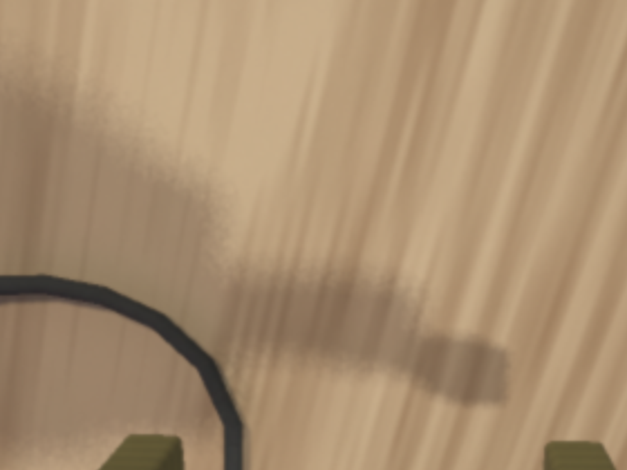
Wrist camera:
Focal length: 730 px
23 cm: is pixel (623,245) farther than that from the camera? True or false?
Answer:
False
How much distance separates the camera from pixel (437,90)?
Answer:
Roughly 13.5 cm from the viewpoint.
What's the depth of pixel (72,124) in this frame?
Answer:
Looks like 14.5 cm.
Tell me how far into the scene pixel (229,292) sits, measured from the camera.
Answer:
It's 14.9 cm away.
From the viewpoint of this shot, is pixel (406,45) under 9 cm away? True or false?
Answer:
False
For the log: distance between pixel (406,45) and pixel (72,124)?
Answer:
6.4 cm or so.
